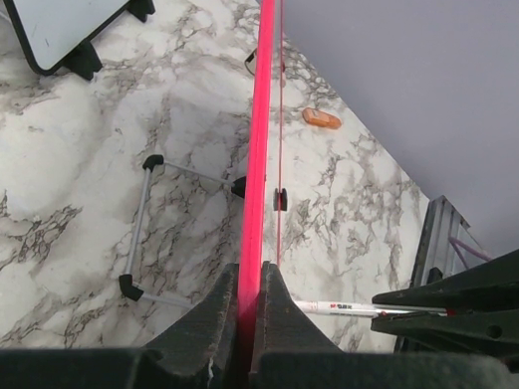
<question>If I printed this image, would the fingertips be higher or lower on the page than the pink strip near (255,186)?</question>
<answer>Lower.</answer>
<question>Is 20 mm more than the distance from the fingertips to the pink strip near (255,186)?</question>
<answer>No.</answer>
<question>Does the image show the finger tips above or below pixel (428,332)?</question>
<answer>Above.</answer>
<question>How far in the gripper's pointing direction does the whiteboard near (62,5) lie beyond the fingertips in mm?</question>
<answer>317 mm.</answer>
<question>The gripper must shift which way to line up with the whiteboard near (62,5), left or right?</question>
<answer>Left.</answer>
